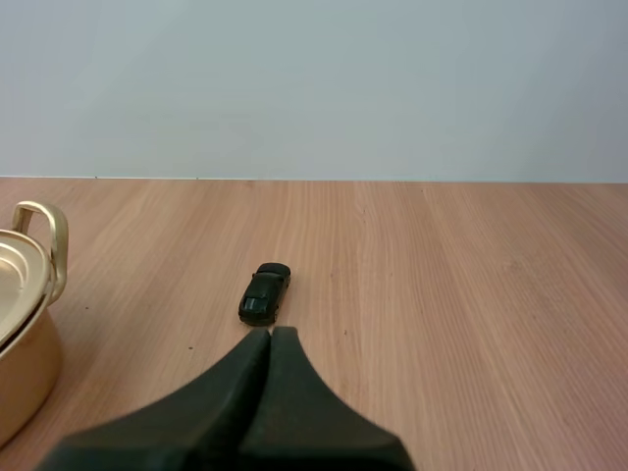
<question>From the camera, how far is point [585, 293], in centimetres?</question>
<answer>Close to 31.0 cm.</answer>
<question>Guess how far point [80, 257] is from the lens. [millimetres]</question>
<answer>Looks like 361 mm.</answer>
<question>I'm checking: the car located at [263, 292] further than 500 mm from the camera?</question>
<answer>no</answer>
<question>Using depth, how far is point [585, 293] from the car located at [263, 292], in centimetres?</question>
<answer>~26.3 cm</answer>
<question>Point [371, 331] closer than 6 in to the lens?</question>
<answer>no</answer>
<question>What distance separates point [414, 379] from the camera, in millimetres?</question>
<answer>Looks like 249 mm.</answer>
